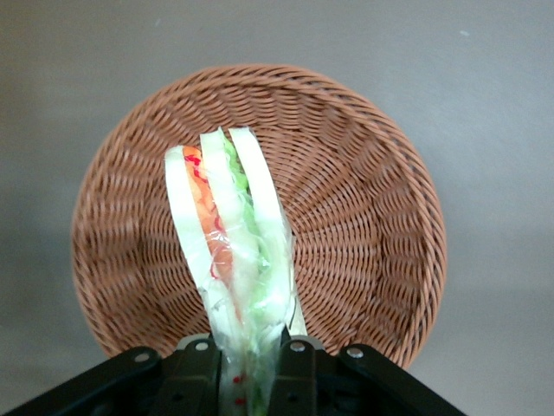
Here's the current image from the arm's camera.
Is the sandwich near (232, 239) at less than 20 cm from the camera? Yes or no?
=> Yes
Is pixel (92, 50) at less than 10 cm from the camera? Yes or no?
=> No
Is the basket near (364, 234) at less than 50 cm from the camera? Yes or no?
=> Yes
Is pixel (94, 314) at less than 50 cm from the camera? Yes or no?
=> Yes
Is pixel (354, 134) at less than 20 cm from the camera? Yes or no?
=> No
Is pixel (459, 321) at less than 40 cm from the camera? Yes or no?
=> Yes
